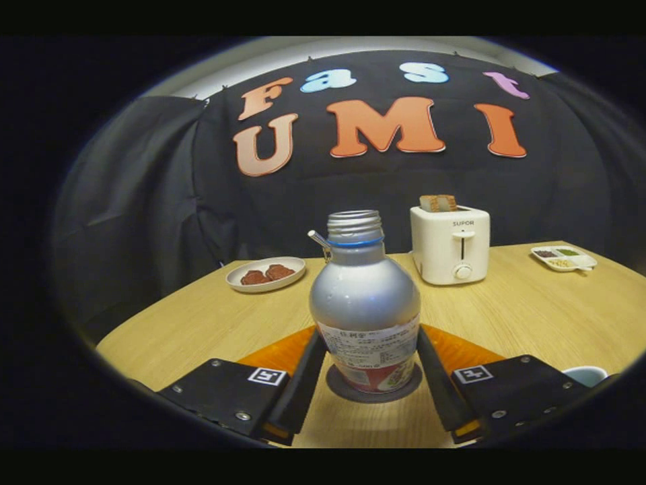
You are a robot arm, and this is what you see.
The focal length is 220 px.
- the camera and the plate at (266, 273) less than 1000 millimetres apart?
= Yes
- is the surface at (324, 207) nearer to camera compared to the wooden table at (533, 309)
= No
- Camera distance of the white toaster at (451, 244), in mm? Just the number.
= 307
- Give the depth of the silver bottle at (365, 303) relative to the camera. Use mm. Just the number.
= 96
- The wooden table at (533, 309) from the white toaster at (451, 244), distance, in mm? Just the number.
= 182
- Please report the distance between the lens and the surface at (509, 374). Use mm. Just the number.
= 46
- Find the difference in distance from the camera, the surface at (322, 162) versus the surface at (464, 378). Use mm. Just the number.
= 636
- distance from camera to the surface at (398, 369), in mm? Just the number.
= 111
